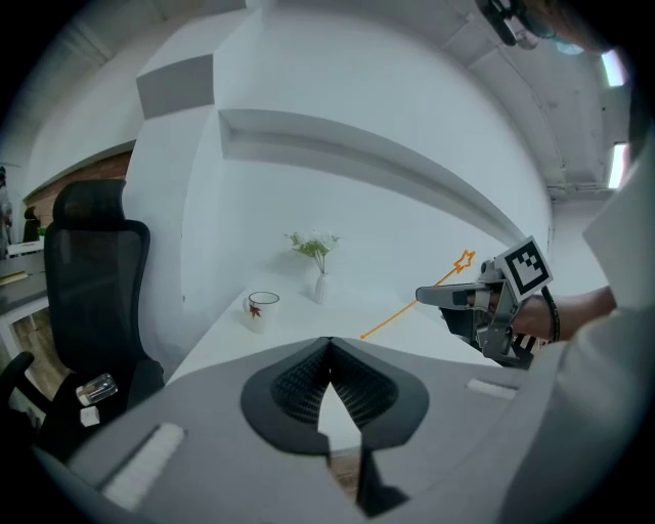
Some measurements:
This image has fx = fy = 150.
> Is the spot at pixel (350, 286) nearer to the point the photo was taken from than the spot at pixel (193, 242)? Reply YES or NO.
NO.
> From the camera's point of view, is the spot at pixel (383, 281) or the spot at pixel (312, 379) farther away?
The spot at pixel (383, 281).
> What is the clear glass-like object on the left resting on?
It is resting on the seat of the black office chair.
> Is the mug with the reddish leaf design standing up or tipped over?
The mug is standing upright.
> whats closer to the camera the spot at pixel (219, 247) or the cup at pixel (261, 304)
The cup at pixel (261, 304).
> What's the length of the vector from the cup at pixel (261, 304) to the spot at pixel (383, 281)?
24.0 inches.
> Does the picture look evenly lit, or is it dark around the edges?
Dark around the edges
